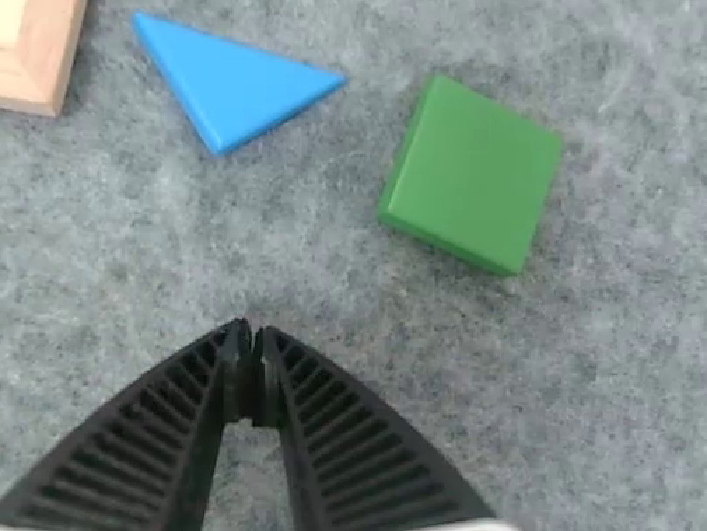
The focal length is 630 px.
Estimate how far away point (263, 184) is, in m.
0.145
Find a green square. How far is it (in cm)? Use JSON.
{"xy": [472, 174], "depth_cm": 14.4}
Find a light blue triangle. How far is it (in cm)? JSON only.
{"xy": [235, 90], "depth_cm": 13.7}
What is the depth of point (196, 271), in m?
0.139
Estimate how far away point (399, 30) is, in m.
0.156
